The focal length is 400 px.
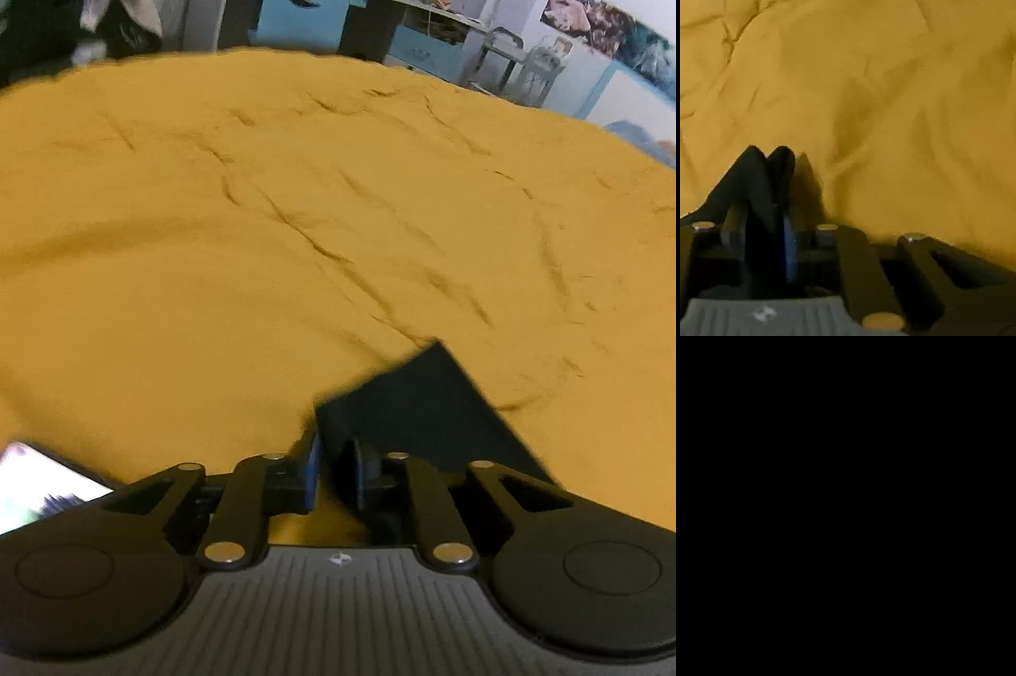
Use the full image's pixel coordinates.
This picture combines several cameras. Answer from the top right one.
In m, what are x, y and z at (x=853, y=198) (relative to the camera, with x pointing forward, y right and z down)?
(0.176, 0.002, 0.013)

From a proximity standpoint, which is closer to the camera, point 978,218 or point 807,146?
point 978,218

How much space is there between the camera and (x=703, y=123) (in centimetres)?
24.9

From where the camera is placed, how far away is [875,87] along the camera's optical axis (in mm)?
196

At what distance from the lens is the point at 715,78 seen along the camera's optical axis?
0.845 ft

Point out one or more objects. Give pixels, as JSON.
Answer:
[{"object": "pants", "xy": [758, 175]}]

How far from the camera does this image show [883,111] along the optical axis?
189 millimetres

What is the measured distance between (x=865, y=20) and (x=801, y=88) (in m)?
0.054

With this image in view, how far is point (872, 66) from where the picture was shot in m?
0.202

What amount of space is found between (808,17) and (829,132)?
84mm

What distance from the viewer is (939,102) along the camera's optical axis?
0.592 feet

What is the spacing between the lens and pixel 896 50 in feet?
0.657

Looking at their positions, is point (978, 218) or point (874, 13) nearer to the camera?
point (978, 218)

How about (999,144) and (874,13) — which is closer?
(999,144)

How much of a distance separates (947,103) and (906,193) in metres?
0.046

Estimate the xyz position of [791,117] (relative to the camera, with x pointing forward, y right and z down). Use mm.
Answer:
(210, -30, -27)

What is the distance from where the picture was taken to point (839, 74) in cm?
20.8

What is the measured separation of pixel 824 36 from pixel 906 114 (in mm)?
76
